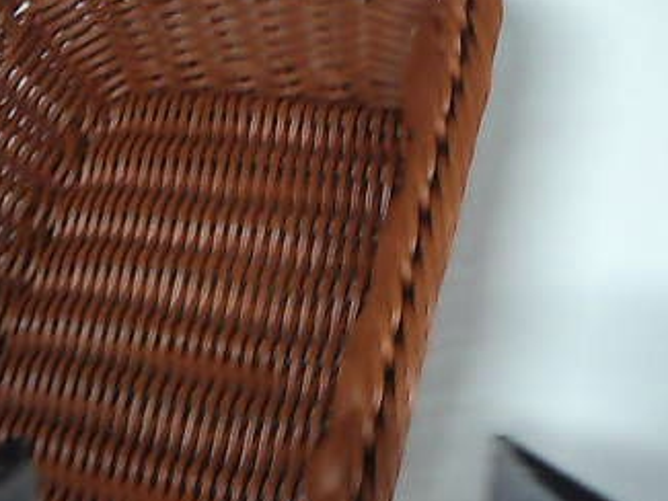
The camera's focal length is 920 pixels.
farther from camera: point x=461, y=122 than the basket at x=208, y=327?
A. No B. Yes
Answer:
A.
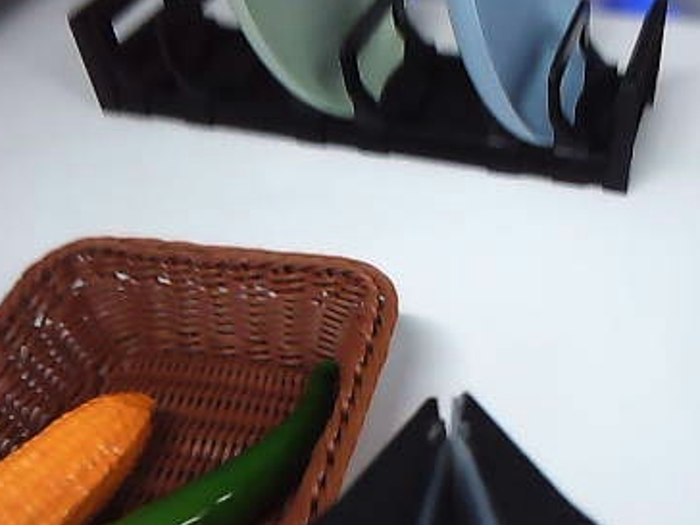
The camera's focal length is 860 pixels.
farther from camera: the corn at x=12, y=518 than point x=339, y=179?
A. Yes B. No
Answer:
B.
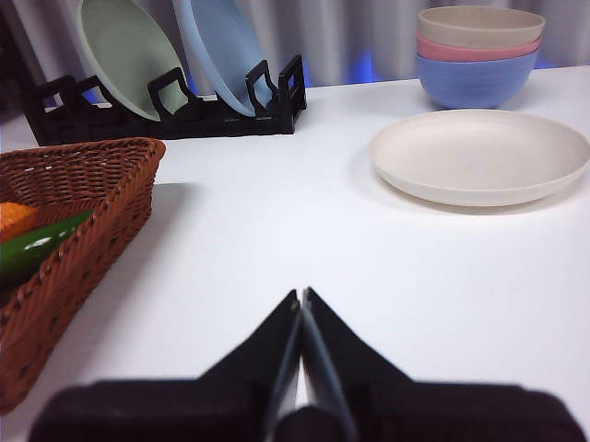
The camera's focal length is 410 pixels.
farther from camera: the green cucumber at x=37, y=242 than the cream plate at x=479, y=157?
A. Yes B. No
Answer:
B.
